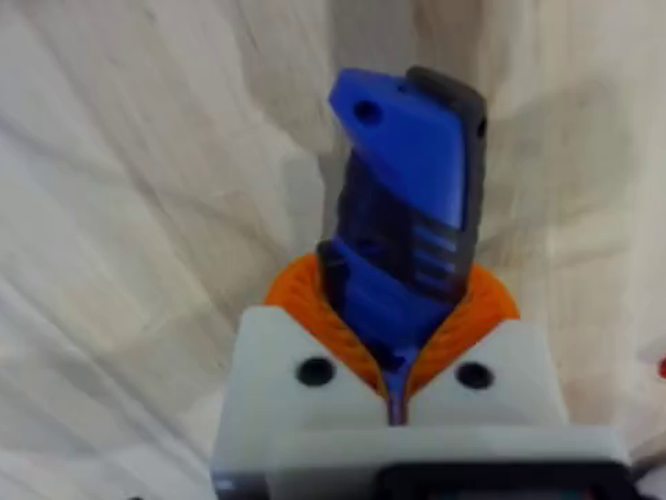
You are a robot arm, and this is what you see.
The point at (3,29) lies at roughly 20 centimetres from the camera.
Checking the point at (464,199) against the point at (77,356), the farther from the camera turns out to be the point at (77,356).
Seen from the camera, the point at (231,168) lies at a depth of 24 centimetres.
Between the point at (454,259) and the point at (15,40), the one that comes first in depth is the point at (454,259).
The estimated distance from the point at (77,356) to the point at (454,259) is 25 centimetres.
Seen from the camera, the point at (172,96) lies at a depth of 21 centimetres.
